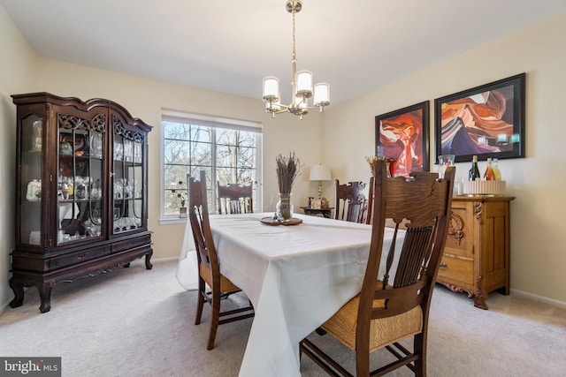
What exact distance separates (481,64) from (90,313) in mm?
4279

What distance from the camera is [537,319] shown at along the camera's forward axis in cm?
203

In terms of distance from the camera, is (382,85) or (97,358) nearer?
(97,358)

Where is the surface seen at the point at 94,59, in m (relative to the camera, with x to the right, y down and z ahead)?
(-2.13, -1.46, 3.00)

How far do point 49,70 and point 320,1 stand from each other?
121 inches

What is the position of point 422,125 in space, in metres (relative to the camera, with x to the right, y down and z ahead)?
(1.72, -0.78, 3.29)

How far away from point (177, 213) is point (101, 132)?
1.48 metres

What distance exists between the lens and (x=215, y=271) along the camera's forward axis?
158cm

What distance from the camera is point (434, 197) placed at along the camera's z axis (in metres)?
1.05

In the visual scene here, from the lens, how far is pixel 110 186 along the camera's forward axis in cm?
275

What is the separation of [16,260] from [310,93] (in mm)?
2797

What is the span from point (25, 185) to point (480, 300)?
4020 mm

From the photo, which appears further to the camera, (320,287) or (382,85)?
(382,85)

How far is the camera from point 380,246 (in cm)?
97

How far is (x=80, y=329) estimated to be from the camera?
6.16 ft

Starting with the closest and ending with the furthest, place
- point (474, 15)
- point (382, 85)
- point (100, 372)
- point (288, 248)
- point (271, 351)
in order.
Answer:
point (271, 351)
point (288, 248)
point (100, 372)
point (474, 15)
point (382, 85)

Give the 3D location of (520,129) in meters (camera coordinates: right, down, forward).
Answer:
(2.19, -0.55, 2.46)

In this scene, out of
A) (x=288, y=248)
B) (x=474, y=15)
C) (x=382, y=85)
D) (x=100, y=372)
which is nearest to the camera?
(x=288, y=248)

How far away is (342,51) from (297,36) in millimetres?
567

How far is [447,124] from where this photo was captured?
303 cm

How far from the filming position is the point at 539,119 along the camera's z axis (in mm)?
2373

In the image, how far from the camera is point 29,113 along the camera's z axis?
228cm
